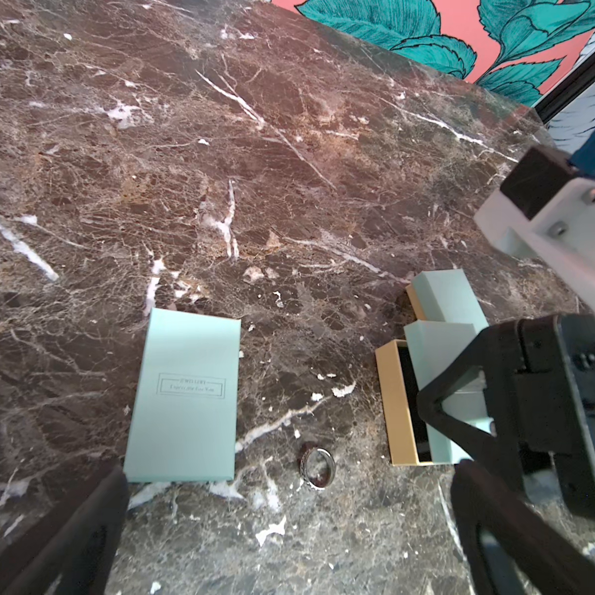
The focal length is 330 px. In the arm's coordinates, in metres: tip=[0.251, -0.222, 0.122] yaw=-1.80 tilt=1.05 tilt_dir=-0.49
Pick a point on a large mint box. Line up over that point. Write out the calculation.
Large mint box: pixel (180, 447)
Going straight down, the gripper lands at: (215, 484)
Gap right in the image ≈ -0.019 m
Gap up in the image ≈ 0.014 m
Image right, in the arm's axes = (cos(yaw), sin(yaw)) = (cos(-1.80), sin(-1.80)) = (-0.227, -0.974)
Image up, in the arm's axes = (-sin(yaw), cos(yaw)) = (0.974, -0.227)
Move = gap right × image right + gap up × image up = -0.019 × (-0.227, -0.974) + 0.014 × (0.974, -0.227) = (0.018, 0.015) m
New position = tip + move = (0.251, -0.222) + (0.018, 0.015) = (0.269, -0.207) m
Length of the move = √(0.018² + 0.015²) = 0.023 m
Already lined up (within 0.02 m)? 0.023 ≥ 0.02, so no
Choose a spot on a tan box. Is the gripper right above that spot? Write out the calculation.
Tan box: pixel (401, 441)
Going straight down, the gripper lands at: (215, 484)
Gap right in the image ≈ 0.126 m
Gap up in the image ≈ 0.025 m
Image right, in the arm's axes = (cos(yaw), sin(yaw)) = (cos(-1.80), sin(-1.80)) = (-0.227, -0.974)
Image up, in the arm's axes = (-sin(yaw), cos(yaw)) = (0.974, -0.227)
Move = gap right × image right + gap up × image up = 0.126 × (-0.227, -0.974) + 0.025 × (0.974, -0.227) = (-0.004, -0.128) m
New position = tip + move = (0.251, -0.222) + (-0.004, -0.128) = (0.247, -0.350) m
Length of the move = √((-0.004)² + (-0.128)²) = 0.128 m
Lined up (within 0.02 m)? 0.128 ≥ 0.02, so no
